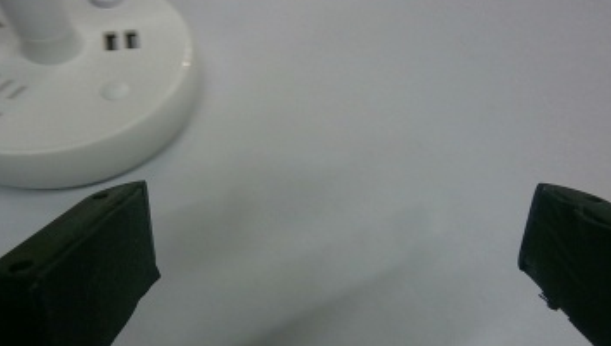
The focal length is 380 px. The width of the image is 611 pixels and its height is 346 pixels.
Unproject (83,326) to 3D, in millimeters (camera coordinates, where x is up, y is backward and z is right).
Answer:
(-27, -65, -40)

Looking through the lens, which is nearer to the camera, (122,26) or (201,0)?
(122,26)

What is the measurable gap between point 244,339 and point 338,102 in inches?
5.19

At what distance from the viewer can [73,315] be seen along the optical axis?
0.063 meters

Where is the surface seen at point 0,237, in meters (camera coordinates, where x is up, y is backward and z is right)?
(-0.026, -0.147, -0.122)

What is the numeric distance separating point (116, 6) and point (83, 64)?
4.2 cm

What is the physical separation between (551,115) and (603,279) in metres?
0.199

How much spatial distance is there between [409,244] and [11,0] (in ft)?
0.609

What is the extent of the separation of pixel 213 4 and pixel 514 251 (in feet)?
0.736

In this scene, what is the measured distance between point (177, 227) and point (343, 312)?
3.09 inches

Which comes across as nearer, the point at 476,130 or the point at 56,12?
the point at 56,12

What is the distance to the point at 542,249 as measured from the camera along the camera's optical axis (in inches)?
3.24

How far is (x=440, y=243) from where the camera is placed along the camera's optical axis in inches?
6.89

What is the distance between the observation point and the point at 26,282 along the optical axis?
0.055 metres

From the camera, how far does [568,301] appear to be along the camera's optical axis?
76mm

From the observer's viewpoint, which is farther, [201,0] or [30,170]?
[201,0]

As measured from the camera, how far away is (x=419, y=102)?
0.221 meters

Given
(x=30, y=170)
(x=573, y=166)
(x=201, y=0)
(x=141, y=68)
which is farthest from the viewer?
(x=201, y=0)

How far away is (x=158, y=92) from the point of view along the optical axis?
0.527 feet

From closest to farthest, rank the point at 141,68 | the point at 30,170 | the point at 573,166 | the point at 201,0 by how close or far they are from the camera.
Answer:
the point at 30,170
the point at 141,68
the point at 573,166
the point at 201,0

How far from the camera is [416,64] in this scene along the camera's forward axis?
9.40 inches

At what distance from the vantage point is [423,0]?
27.7cm

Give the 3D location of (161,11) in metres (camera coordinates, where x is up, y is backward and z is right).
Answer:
(0.080, -0.187, -0.072)
